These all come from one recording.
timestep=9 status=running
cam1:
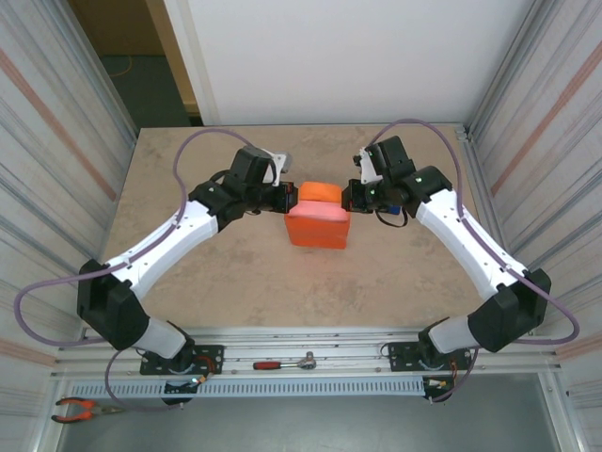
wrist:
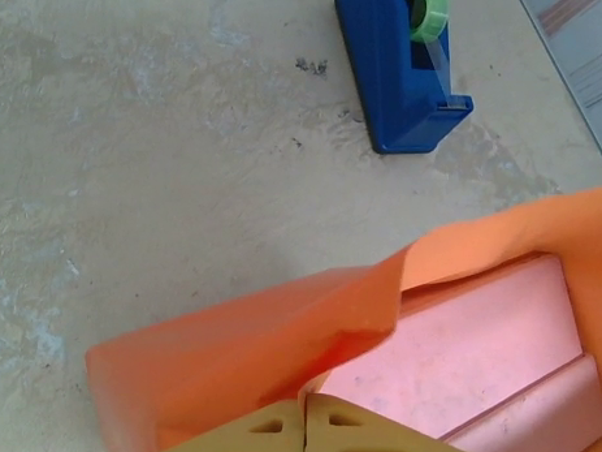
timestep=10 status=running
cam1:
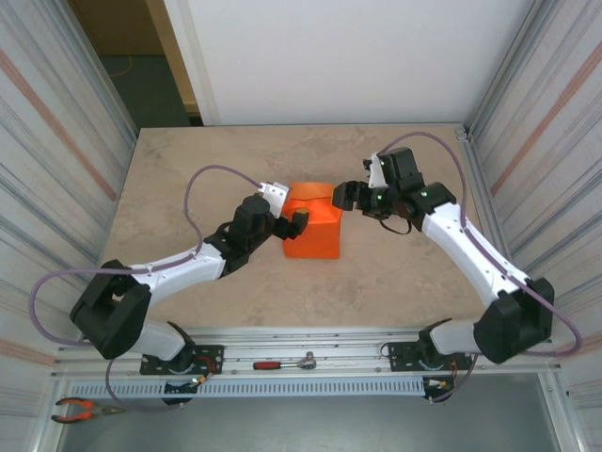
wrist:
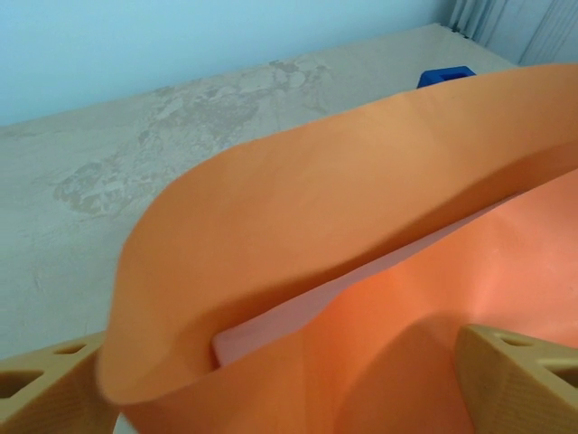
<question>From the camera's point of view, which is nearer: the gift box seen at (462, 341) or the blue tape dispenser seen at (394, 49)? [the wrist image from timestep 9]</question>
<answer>The gift box</answer>
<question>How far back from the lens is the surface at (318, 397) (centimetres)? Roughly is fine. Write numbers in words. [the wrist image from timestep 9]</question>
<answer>Nine centimetres</answer>
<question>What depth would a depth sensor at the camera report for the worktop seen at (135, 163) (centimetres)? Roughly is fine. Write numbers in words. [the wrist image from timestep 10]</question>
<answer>Thirty-seven centimetres</answer>
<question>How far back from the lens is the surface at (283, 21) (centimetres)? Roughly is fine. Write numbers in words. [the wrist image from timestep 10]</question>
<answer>Fifty-five centimetres</answer>
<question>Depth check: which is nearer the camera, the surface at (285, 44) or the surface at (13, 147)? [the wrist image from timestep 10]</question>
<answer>The surface at (13, 147)</answer>
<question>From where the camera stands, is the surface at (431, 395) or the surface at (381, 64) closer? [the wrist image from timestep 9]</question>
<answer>The surface at (431, 395)</answer>
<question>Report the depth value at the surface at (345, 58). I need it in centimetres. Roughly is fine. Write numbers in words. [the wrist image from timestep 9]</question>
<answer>Forty-four centimetres</answer>
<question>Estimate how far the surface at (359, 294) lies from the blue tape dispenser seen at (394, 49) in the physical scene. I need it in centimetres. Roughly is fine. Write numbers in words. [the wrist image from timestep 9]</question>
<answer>Thirty-four centimetres</answer>
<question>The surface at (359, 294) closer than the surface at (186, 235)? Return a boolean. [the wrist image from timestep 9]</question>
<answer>True</answer>
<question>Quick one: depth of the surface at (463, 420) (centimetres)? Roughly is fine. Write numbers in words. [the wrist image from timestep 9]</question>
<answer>Fifteen centimetres</answer>
